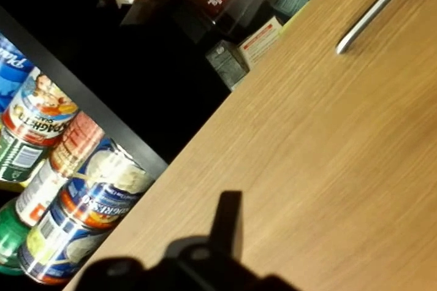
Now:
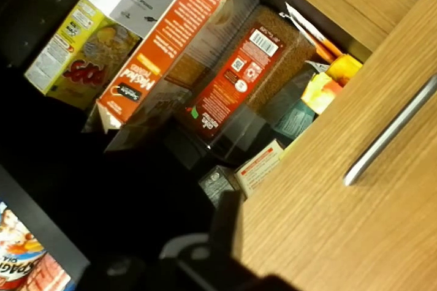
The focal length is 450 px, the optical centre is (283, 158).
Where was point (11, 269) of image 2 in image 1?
[48, 129]
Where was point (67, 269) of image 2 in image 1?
[101, 126]
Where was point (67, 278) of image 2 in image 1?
[100, 133]
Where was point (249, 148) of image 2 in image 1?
[250, 25]
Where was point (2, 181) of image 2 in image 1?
[36, 50]
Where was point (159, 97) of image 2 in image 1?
out of view
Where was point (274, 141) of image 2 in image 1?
[274, 17]
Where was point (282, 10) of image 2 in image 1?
out of view
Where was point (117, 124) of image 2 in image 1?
out of view
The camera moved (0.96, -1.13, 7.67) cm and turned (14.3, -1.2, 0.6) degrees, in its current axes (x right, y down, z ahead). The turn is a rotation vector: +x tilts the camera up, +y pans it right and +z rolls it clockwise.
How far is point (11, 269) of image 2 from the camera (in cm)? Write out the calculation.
In image 1: (48, 129)
Lens distortion: small
Corrected for the turn = (48, 129) rotated by (-14.3, 1.2, -0.6) degrees = (57, 244)
Parallax in x = 57 - 11 = 46 px
Pixels from centre = 57 - 283 = -226 px
Depth = (focal length * move right - pixels from centre * move ahead) / parallax = (450 * 0.96 - (-226) * 7.67) / 46 = (432 - (-1733.42)) / 46 = 2165.42 / 46 = 47.1 cm
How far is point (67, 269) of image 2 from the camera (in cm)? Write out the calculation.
In image 1: (101, 126)
Lens distortion: small
Corrected for the turn = (101, 126) rotated by (-14.3, 1.2, -0.6) degrees = (110, 241)
Parallax in x = 110 - 67 = 43 px
Pixels from centre = 110 - 283 = -173 px
Depth = (focal length * move right - pixels from centre * move ahead) / parallax = (450 * 0.96 - (-173) * 7.67) / 43 = (432 - (-1326.91)) / 43 = 1758.91 / 43 = 40.9 cm
